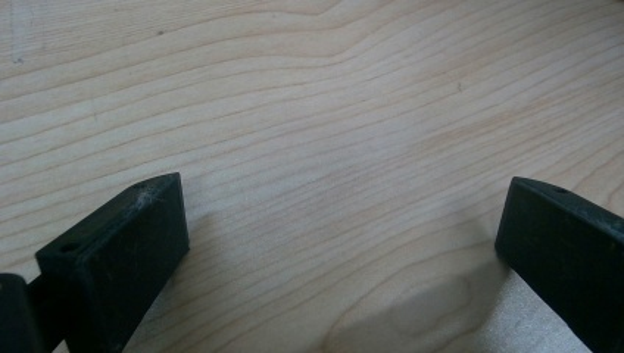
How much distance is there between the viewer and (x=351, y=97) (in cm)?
12.0

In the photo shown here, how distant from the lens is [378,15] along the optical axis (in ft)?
0.45

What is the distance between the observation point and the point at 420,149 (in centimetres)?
11.1

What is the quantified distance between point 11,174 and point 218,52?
3.31 inches

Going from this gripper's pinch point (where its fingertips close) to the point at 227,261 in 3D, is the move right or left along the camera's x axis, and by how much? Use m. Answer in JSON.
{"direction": "left", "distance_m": 0.035}

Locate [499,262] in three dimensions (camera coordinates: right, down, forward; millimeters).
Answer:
(56, 26, 95)

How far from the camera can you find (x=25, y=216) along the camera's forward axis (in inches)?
3.99

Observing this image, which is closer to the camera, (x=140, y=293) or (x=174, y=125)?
(x=140, y=293)

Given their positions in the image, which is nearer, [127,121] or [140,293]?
[140,293]

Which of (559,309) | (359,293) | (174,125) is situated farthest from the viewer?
(174,125)

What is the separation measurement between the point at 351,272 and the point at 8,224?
0.357ft

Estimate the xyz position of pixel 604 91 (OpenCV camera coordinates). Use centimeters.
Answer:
(11.2, -3.3, 12.1)

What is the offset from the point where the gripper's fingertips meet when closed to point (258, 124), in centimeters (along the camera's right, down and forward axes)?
(-2.9, -2.6, 0.2)

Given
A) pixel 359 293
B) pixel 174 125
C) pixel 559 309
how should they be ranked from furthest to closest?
pixel 174 125, pixel 359 293, pixel 559 309

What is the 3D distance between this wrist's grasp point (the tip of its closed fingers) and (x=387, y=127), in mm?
31

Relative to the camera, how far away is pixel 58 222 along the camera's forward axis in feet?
0.33

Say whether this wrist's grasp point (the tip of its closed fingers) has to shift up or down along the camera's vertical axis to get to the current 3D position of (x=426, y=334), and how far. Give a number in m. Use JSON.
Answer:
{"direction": "down", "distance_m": 0.036}

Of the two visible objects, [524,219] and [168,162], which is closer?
[524,219]

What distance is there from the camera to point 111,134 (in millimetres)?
114

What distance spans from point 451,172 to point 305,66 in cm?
6.8

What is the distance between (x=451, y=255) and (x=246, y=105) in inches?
3.40

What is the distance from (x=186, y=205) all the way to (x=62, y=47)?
9.2cm

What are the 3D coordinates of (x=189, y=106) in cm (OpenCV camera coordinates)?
(-4.6, -2.6, 11.9)

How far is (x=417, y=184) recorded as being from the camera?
0.11 meters

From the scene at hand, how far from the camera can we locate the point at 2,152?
0.11 m

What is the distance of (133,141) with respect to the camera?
113mm

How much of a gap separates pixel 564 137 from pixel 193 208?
131mm
